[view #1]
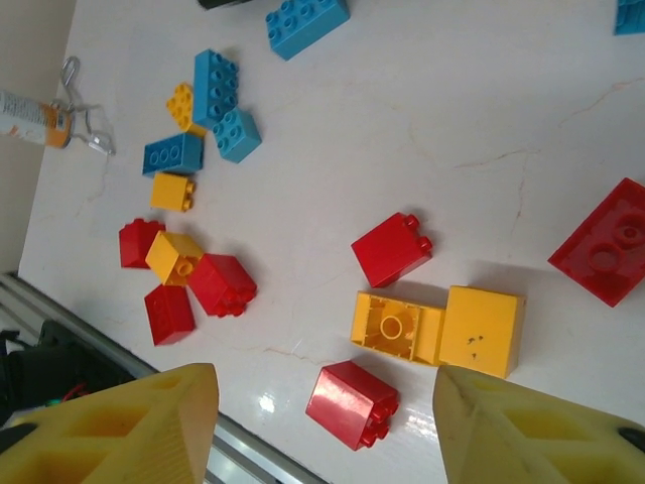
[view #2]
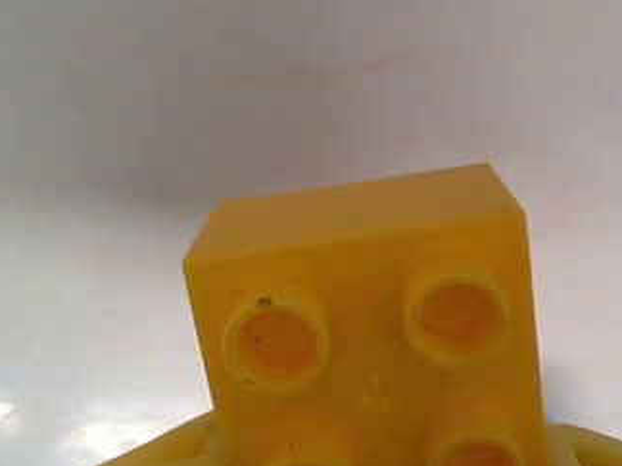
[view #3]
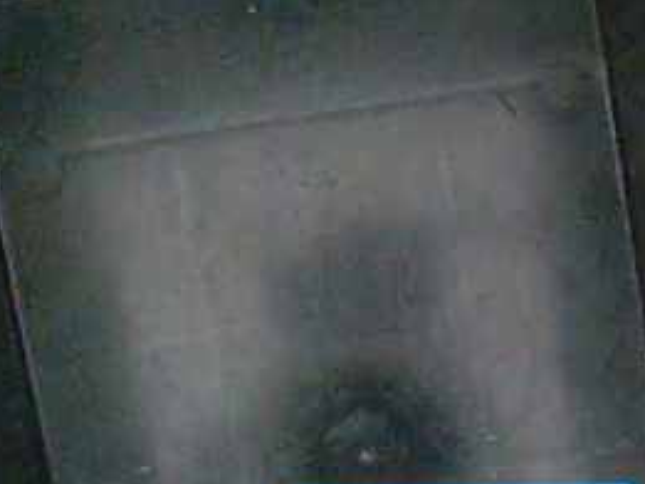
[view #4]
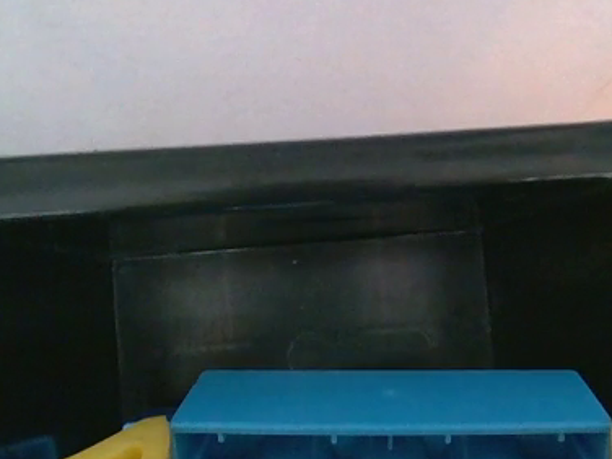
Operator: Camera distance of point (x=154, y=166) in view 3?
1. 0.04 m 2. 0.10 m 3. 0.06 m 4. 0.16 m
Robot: 4
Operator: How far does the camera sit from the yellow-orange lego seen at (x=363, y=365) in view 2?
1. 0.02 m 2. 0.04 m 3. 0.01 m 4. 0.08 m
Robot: 4
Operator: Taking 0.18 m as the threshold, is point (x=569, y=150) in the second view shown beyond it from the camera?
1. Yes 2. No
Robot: 2
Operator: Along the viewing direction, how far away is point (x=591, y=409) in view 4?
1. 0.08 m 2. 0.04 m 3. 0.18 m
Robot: 1
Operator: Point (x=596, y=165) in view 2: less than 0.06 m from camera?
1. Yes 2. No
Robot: 2
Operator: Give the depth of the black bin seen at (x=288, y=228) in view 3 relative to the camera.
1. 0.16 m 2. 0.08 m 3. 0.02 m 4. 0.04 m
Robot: 1
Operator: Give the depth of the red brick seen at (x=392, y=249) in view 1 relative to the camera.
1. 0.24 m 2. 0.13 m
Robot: 1
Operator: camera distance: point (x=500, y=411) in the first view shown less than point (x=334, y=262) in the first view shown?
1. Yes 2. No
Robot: 1
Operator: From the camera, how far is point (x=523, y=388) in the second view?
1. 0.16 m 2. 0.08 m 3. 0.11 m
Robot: 2
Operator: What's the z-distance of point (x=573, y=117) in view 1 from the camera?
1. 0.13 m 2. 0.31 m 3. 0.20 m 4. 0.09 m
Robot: 3
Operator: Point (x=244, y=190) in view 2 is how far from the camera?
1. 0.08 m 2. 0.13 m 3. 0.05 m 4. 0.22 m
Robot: 2
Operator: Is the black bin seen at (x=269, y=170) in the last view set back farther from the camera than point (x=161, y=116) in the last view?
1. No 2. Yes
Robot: 1
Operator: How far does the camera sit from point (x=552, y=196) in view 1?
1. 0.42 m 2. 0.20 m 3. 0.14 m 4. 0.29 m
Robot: 2
